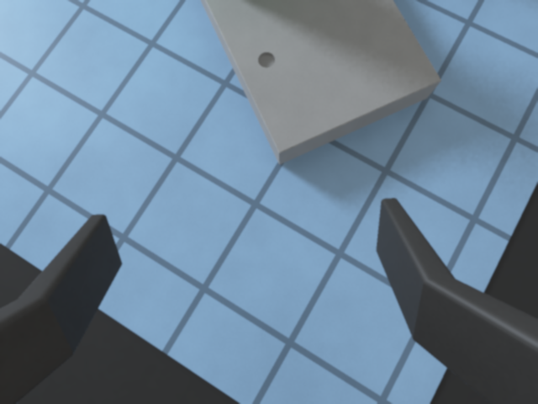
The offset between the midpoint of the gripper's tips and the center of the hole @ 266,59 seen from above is 10.3cm.
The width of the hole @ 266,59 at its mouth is 0.9cm.
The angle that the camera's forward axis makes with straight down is 11 deg.
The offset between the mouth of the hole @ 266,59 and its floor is 0.3cm.
